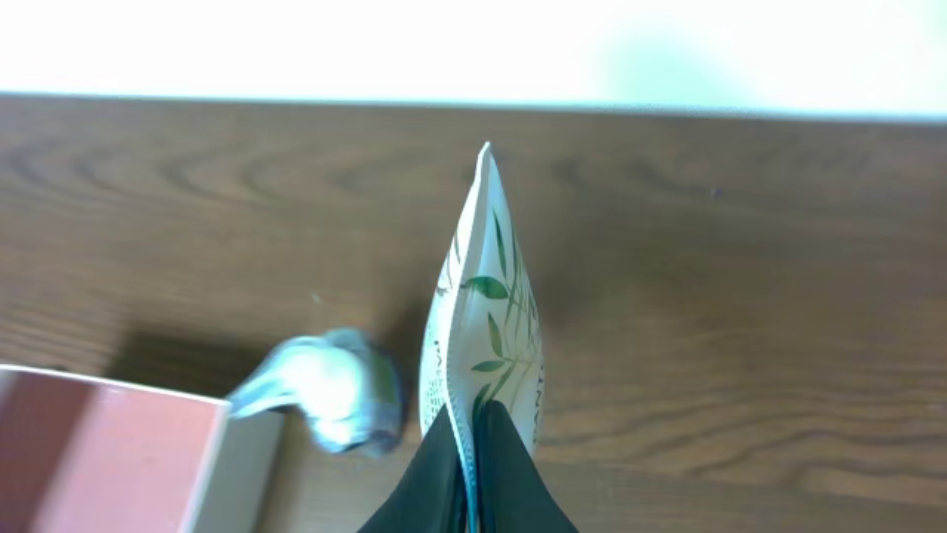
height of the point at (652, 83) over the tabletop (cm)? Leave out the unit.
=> 3.8
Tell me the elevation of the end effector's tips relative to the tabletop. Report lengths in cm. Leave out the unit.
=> 31.0
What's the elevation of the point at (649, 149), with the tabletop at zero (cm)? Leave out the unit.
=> 0.0
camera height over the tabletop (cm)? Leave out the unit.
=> 41.1
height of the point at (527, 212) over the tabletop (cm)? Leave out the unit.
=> 0.0
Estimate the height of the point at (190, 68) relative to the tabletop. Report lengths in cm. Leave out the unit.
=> 4.7
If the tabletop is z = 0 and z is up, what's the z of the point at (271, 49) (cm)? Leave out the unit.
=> 7.4
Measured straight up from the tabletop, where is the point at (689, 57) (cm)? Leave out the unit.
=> 7.3
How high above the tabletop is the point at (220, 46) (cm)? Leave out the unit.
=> 7.8
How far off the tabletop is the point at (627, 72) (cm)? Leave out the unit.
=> 5.3
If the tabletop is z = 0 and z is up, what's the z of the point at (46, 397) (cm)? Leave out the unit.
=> 2.4
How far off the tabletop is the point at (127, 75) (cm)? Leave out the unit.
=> 3.4
